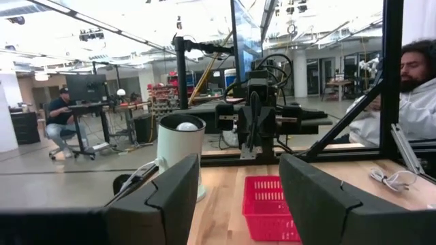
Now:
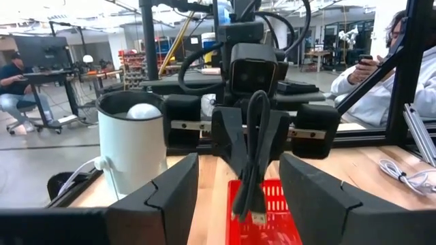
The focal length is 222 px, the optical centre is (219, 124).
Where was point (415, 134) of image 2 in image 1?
[400, 148]
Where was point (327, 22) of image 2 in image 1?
[346, 53]
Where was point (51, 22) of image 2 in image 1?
[94, 62]
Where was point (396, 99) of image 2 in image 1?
[383, 120]
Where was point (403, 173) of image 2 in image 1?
[385, 176]
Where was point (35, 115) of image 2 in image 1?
[74, 142]
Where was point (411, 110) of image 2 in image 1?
[397, 129]
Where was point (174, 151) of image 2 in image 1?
[205, 163]
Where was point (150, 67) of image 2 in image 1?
[182, 98]
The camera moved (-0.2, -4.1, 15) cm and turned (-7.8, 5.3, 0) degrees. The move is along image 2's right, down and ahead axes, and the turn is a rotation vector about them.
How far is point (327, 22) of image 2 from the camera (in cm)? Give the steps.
Match in image 1: (346, 53)
Lens distortion: small
Without the rotation = (346, 53) rotated by (7.8, -5.3, 0) degrees = (326, 22)
Disparity in x = 326 - 327 = -1 px, too small to triangulate
Depth by eye ≈ 419.3 cm
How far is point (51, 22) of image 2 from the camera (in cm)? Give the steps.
Match in image 1: (94, 62)
Lens distortion: small
Without the rotation = (94, 62) rotated by (7.8, -5.3, 0) degrees = (58, 23)
Disparity in x = 58 - 51 = 7 px, too small to triangulate
Depth by eye ≈ 392.9 cm
